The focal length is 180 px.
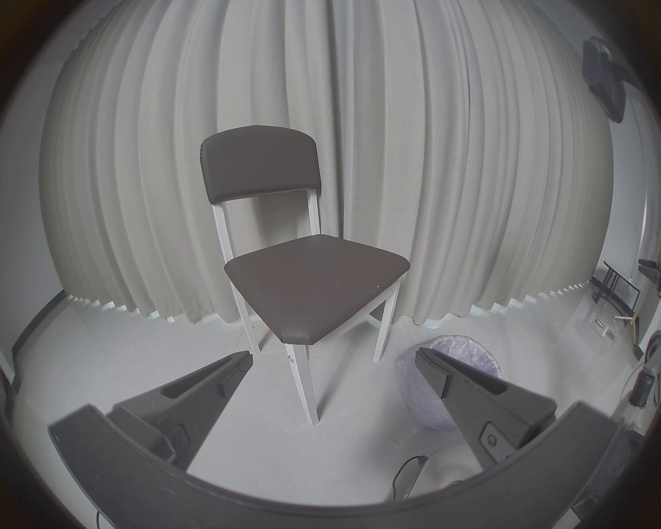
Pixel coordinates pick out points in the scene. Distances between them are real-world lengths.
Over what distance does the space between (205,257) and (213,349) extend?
40.5 cm

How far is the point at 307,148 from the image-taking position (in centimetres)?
51.9

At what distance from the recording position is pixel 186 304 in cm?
74.3

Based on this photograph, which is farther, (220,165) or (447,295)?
(447,295)

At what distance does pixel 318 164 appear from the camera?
562mm

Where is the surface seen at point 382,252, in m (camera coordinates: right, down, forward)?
(0.143, -0.033, 0.477)

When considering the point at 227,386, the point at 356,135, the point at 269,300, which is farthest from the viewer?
the point at 356,135

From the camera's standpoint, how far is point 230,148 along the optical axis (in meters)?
0.377

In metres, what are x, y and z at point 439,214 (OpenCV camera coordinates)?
(0.410, -0.188, 0.592)

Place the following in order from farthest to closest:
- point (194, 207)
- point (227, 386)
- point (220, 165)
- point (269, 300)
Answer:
1. point (194, 207)
2. point (220, 165)
3. point (269, 300)
4. point (227, 386)

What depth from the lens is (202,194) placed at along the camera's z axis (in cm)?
56.1

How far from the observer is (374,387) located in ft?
1.771

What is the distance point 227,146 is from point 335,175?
0.341m

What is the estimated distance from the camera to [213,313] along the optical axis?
0.833 m

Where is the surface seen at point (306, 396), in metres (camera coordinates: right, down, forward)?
(-0.053, 0.303, 0.354)

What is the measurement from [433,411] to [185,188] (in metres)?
1.061

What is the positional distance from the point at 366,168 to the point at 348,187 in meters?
0.089

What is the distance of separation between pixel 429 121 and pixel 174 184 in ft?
3.207

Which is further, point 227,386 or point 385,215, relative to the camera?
point 385,215

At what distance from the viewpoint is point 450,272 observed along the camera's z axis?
2.284 feet

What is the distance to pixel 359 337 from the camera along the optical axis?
0.767 meters

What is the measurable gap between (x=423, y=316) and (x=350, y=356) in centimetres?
39.8
